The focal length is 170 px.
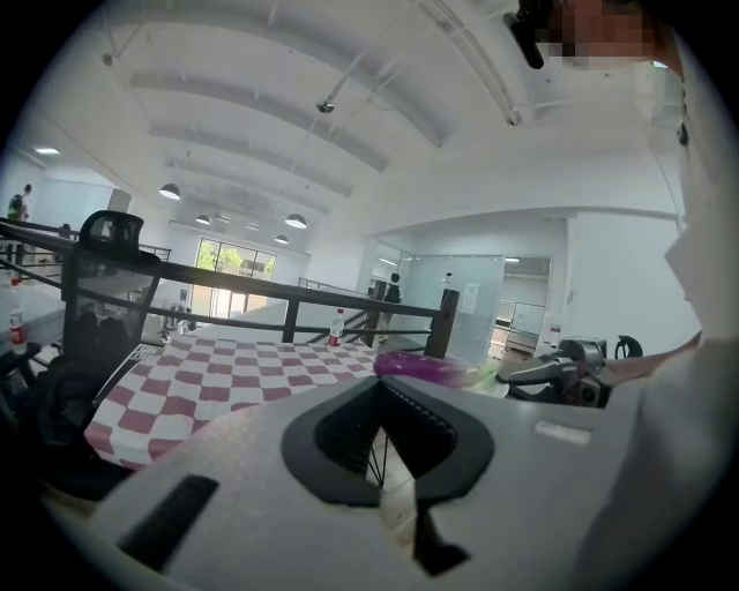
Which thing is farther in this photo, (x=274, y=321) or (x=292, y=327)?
(x=274, y=321)

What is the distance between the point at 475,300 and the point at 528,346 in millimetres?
3477

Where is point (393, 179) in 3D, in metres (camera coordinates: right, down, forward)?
(0.360, -2.401, 3.242)

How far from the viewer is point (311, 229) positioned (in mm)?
6159

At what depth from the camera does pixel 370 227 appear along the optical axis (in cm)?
358.5

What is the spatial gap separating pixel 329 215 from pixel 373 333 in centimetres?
530.0

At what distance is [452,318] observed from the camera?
208.2 centimetres

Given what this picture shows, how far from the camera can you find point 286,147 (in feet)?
9.89

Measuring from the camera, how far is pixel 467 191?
1972 millimetres

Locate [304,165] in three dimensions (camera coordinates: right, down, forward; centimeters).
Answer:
(-180.2, -327.2, 365.3)

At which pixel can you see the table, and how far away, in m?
(230,371), 0.479 m

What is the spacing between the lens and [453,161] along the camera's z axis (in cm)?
218.0

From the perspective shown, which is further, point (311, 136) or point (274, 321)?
point (311, 136)

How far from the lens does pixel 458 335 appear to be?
3856 mm

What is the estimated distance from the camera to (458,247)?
398.7 centimetres

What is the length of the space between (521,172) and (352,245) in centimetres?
366.0

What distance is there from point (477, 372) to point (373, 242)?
4326 millimetres

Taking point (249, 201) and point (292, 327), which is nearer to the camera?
point (292, 327)

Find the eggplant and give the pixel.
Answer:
[417,365]
